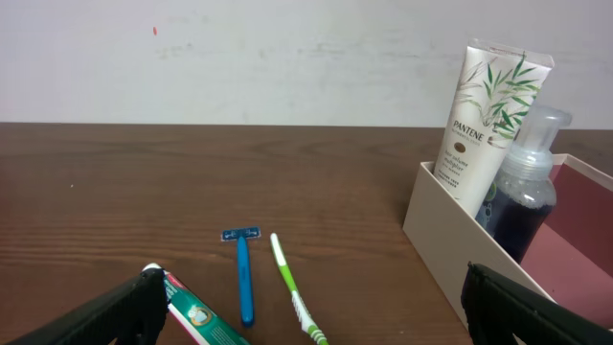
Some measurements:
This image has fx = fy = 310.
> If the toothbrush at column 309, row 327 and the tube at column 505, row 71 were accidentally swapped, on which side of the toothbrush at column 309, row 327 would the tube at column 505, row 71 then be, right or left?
Left.
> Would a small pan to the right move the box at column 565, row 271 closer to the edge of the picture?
No.
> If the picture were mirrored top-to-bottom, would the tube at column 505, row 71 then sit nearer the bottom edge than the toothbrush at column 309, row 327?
Yes.
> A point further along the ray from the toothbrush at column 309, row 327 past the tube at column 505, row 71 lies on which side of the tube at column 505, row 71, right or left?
Right.
